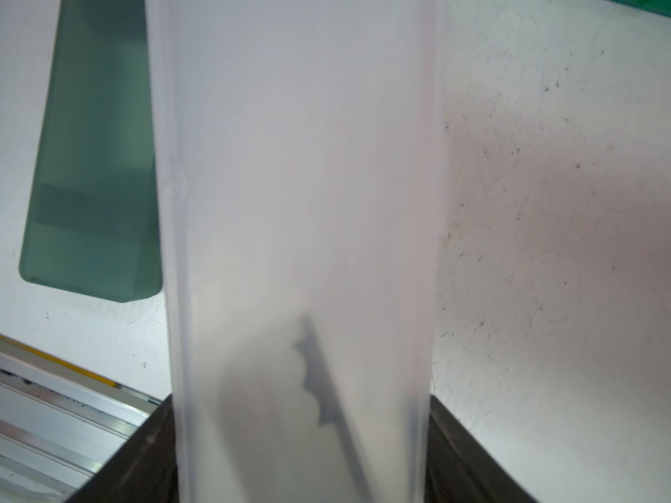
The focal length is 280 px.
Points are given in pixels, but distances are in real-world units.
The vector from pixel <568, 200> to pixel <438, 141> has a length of 8.3 centimeters.
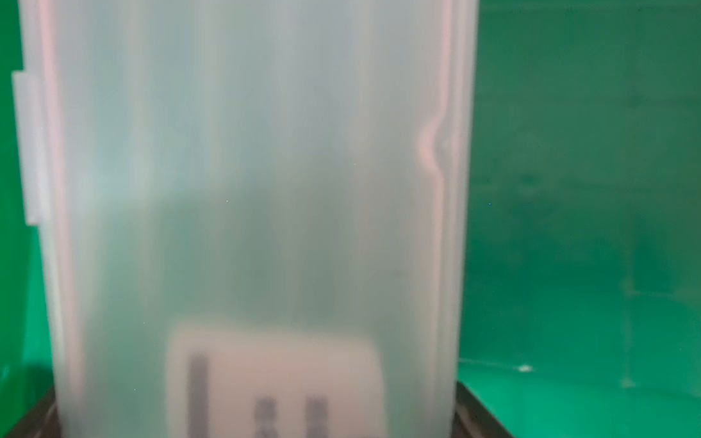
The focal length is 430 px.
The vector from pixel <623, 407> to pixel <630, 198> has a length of 5.7 centimeters.
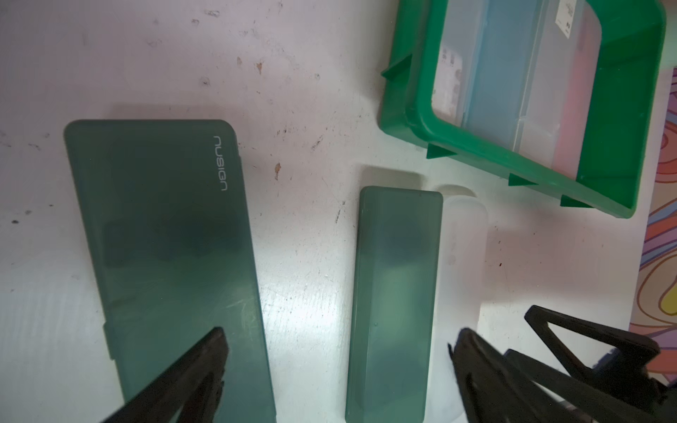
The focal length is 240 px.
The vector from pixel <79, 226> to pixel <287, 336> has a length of 13.6 centimeters.
